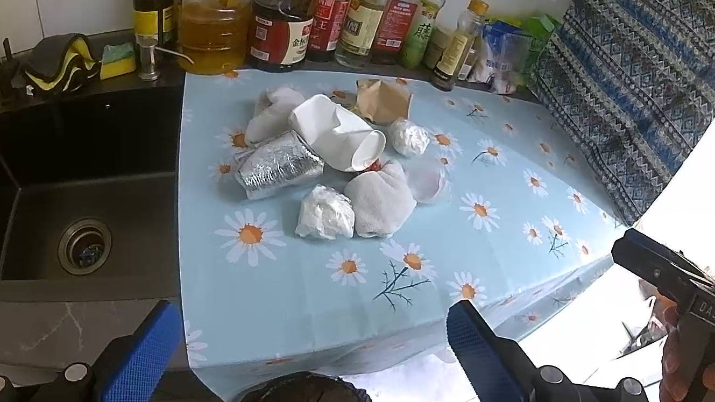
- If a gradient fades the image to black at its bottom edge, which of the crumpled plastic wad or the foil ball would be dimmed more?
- the crumpled plastic wad
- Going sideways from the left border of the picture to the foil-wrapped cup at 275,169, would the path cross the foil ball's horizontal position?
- no
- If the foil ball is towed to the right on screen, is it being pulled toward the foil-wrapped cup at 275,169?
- no
